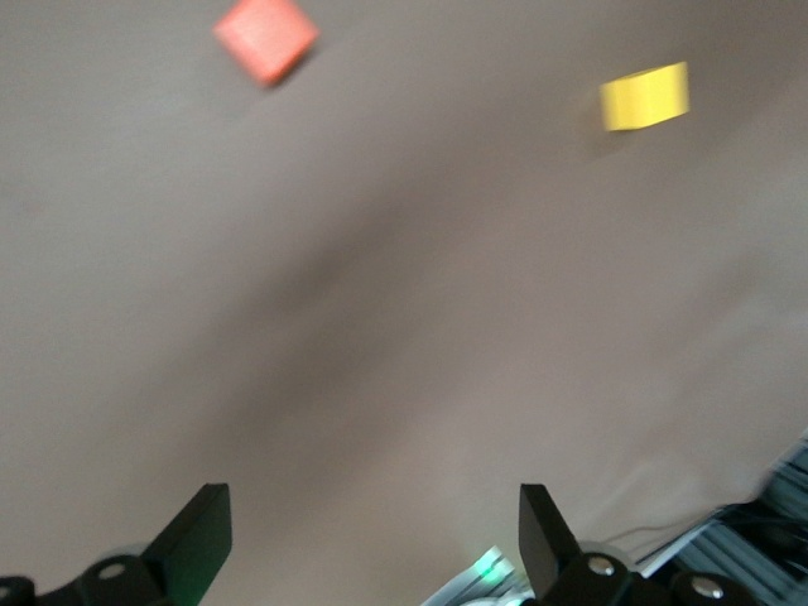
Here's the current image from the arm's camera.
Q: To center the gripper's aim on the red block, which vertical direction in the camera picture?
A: up
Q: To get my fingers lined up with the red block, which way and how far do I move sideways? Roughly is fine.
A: left 0.10 metres
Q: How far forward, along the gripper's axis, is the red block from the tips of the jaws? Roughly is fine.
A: 0.23 metres
